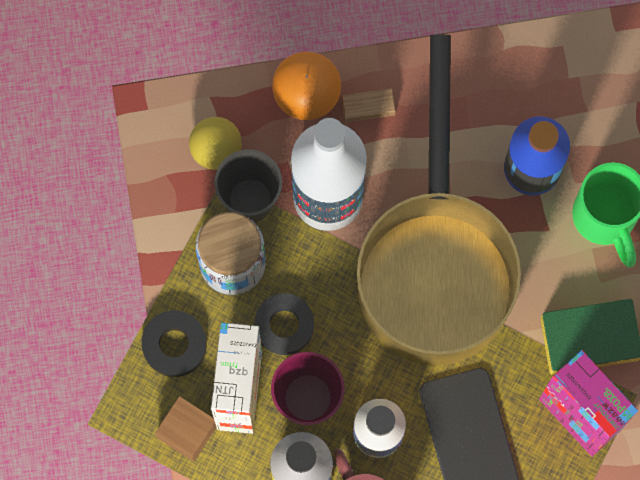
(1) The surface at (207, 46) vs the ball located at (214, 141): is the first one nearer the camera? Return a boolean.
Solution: False
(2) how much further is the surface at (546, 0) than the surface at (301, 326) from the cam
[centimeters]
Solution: 82 cm.
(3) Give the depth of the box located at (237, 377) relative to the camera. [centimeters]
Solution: 279 cm.
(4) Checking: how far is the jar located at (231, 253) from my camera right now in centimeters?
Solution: 287 cm.
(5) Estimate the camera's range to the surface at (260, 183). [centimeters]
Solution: 300 cm.
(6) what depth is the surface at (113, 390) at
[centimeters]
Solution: 297 cm.
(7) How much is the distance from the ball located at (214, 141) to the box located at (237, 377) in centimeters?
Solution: 30 cm.
